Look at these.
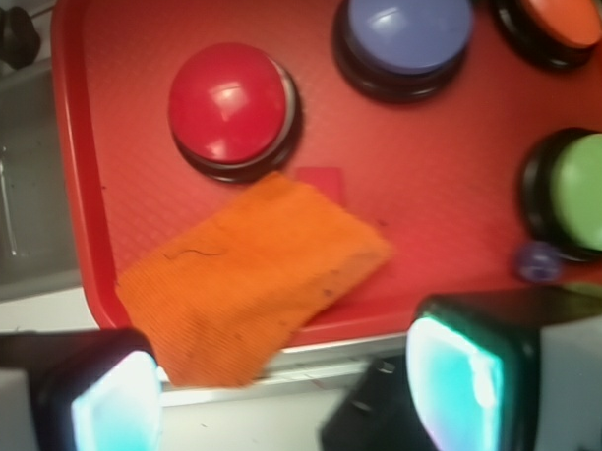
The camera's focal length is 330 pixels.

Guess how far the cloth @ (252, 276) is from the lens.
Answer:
19.2 cm
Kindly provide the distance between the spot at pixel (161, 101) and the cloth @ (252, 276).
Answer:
14.0 cm
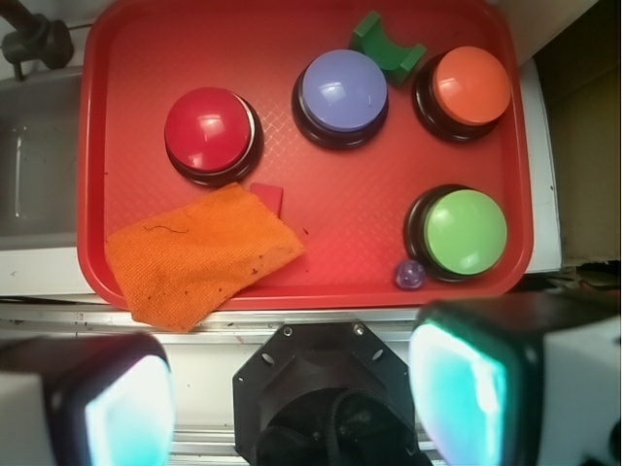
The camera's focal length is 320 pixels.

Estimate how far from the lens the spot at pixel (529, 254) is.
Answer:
27.8 cm
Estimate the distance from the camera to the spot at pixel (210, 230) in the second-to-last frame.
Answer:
20.8 cm
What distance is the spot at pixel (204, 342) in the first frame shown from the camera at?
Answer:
18.8 cm
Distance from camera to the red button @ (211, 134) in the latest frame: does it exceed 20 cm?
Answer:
yes
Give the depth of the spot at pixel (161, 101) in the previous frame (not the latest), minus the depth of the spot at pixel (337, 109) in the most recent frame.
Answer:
-4.1 cm
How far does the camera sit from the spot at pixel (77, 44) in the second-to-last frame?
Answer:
21.8 cm
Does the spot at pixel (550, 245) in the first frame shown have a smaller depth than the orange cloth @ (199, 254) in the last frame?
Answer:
yes
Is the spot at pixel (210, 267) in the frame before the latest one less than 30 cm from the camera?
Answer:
yes
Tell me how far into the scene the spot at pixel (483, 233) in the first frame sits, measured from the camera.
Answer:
21.2 cm
